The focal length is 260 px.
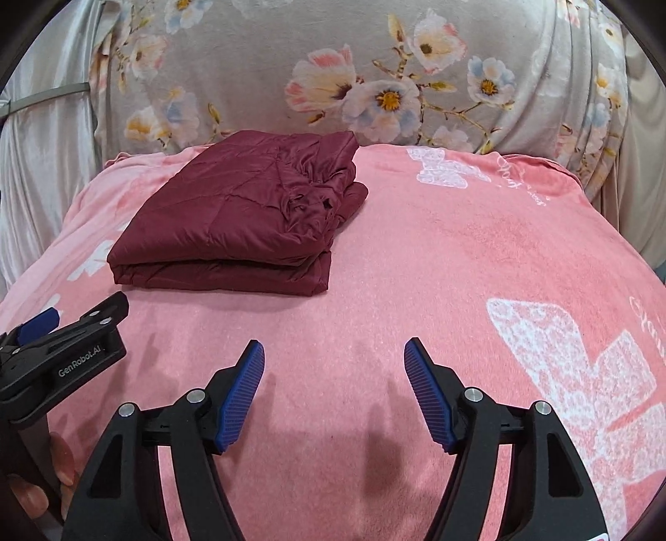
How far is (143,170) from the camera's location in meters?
0.51

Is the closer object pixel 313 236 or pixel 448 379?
pixel 448 379

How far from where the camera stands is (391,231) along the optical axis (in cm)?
30.2

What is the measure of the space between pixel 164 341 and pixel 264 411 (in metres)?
0.11

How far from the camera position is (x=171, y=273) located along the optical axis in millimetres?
210

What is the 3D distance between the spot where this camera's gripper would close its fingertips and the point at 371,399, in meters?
0.04

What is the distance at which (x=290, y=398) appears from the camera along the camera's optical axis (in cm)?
14.2

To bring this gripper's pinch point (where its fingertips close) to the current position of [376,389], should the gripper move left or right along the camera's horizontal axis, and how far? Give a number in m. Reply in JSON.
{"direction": "right", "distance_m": 0.024}

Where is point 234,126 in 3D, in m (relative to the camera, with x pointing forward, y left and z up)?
(0.592, 0.280, 0.429)

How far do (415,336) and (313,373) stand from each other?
0.08 metres

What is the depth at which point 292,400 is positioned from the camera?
0.463ft

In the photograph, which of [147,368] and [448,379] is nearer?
[448,379]

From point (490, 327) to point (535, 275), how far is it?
119 millimetres

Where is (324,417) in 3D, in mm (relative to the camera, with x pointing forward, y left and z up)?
(132, 6, -79)

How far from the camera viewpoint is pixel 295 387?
0.488 ft

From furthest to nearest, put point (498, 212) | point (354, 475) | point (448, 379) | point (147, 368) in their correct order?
point (498, 212)
point (147, 368)
point (354, 475)
point (448, 379)

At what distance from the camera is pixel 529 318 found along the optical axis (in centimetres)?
17.9

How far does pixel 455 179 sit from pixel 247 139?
412 millimetres

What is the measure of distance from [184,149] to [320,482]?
874 mm

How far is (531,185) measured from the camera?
534mm

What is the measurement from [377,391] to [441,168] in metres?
0.55

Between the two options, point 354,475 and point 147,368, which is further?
point 147,368

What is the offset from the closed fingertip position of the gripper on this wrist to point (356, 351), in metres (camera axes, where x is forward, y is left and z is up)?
(0.040, -0.013, -0.012)

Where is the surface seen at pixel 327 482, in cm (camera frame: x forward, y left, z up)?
(10.1, 0.4, -10.3)

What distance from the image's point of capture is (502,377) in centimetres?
14.1

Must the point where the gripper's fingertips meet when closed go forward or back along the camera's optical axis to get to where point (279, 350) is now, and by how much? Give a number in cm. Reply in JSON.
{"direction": "forward", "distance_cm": 4.2}

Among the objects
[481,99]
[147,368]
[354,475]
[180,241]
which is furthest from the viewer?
[481,99]
